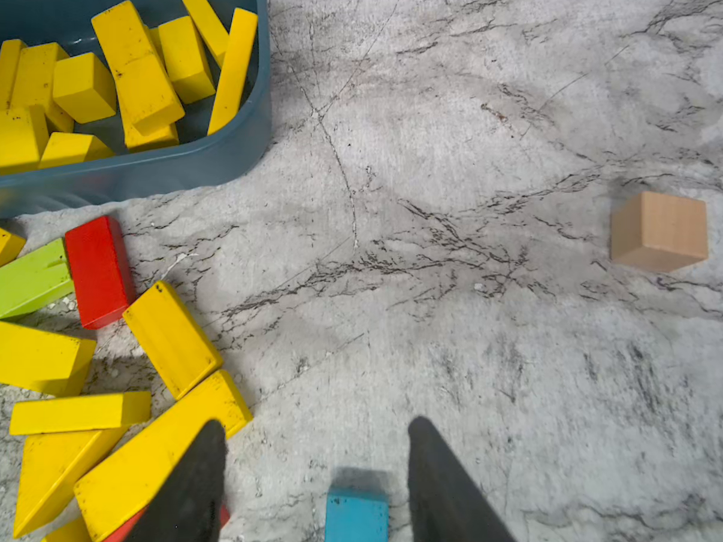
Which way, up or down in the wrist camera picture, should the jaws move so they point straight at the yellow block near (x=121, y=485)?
down

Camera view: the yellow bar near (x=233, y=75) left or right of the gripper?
left

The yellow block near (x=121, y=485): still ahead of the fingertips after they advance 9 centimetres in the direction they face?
no

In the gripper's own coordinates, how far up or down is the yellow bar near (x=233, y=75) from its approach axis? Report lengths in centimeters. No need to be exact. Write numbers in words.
five centimetres up

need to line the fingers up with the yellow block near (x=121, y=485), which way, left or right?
left

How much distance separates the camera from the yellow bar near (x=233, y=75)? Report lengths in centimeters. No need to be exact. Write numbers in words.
twenty-five centimetres

